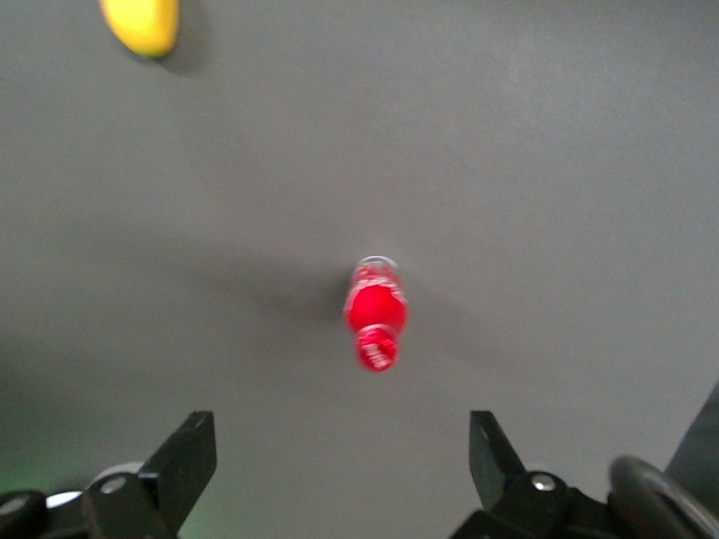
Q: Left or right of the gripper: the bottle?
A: right
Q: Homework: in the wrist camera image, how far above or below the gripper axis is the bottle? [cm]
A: 0.3 centimetres up
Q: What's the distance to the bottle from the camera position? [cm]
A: about 32.6 centimetres
